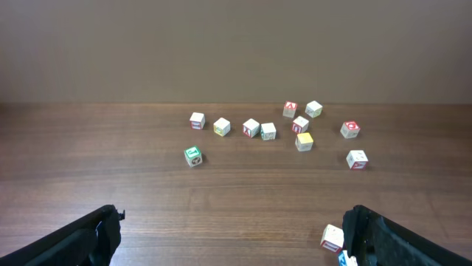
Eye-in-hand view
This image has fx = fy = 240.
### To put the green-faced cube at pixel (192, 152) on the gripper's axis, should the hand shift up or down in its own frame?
Down.

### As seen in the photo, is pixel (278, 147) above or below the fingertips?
Above.

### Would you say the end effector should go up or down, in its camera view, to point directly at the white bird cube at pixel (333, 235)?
Down.

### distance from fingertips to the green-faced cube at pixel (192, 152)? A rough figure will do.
443 mm.

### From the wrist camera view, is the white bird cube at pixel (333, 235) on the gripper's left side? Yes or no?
No.

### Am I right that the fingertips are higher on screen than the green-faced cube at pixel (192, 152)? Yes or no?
No.

